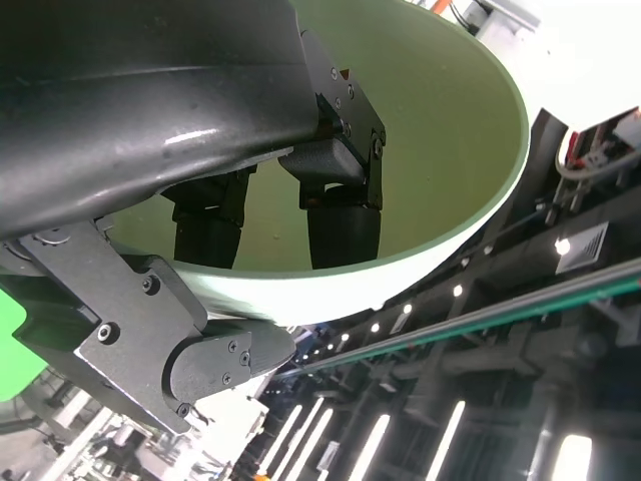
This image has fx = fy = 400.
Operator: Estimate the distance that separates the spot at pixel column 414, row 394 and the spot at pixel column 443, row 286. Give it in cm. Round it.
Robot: They're about 147 centimetres apart.
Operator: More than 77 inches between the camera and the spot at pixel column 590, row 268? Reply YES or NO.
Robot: YES
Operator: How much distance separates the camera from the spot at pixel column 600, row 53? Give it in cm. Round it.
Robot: 149 centimetres or so.
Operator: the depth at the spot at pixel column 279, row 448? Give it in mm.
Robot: Its depth is about 6463 millimetres.
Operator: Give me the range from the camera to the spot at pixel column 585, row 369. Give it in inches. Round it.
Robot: Close to 119 inches.
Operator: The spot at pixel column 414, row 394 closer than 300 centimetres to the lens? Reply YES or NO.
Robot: NO
